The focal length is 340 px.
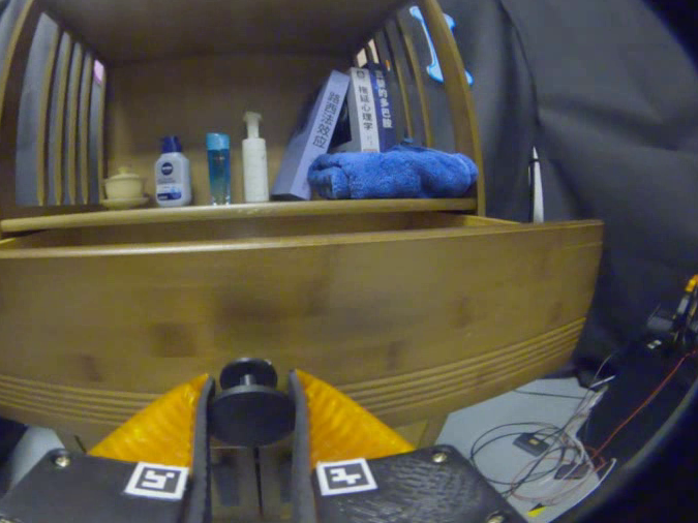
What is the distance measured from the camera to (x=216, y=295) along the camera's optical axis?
0.16 meters

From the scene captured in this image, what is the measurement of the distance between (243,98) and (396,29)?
34.6cm

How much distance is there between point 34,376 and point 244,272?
159 millimetres

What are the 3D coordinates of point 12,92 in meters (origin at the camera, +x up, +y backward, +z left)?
(0.223, -0.183, 0.353)

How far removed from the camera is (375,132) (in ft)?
1.68

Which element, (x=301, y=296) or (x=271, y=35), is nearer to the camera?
(x=301, y=296)

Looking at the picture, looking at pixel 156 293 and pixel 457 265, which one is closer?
pixel 156 293

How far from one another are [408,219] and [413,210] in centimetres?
2.5

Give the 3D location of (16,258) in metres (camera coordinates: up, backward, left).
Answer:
(-0.001, -0.115, 0.173)

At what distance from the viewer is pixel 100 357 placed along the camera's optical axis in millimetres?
142

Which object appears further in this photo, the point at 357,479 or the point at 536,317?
the point at 536,317

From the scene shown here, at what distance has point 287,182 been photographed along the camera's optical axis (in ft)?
1.70

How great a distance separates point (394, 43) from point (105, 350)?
0.61 metres

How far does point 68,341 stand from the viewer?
0.13m

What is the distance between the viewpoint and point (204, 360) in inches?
6.33

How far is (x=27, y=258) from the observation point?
0.12 m

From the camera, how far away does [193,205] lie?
59.0cm

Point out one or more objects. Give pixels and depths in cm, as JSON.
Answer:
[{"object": "blue cap", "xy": [171, 145], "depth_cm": 48.3}, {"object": "drawer", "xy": [247, 316], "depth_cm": 16.3}, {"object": "taller white pump bottle", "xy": [255, 159], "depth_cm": 56.0}, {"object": "folded blue towel", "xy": [392, 173], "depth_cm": 33.8}, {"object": "cabinet", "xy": [237, 99], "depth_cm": 57.9}, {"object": "saucer", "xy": [123, 186], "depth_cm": 45.2}]
